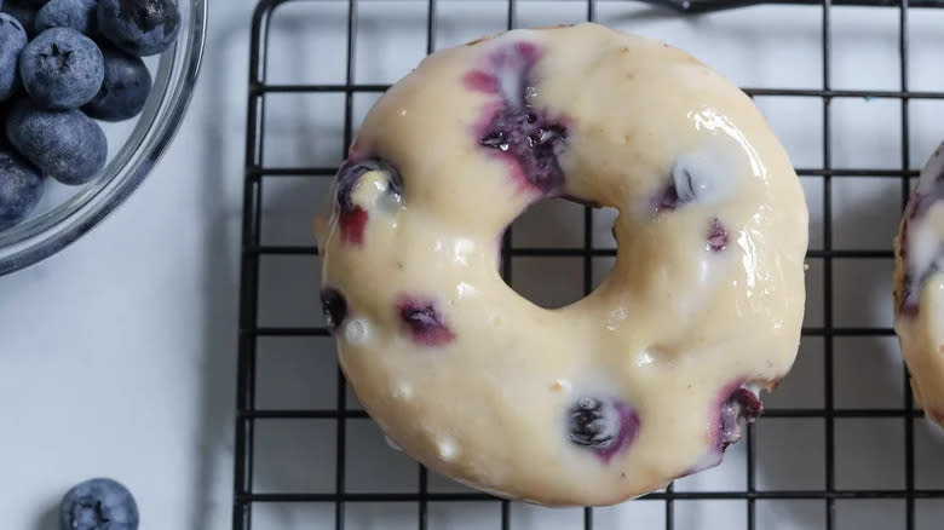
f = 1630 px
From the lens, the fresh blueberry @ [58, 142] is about 27 cm away.
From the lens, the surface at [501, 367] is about 27 cm away.
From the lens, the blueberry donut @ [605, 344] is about 27 cm away.
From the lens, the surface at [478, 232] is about 27 cm away.
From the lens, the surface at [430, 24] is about 30 cm away.
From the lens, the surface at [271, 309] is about 31 cm away.
